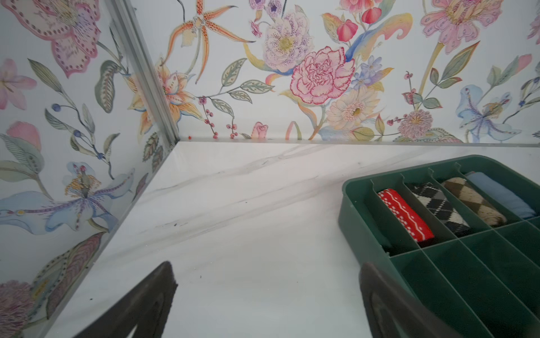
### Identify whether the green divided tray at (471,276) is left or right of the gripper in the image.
Right

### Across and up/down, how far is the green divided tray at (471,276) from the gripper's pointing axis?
268 mm to the right; 144 mm down

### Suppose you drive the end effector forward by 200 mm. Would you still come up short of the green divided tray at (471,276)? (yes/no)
No

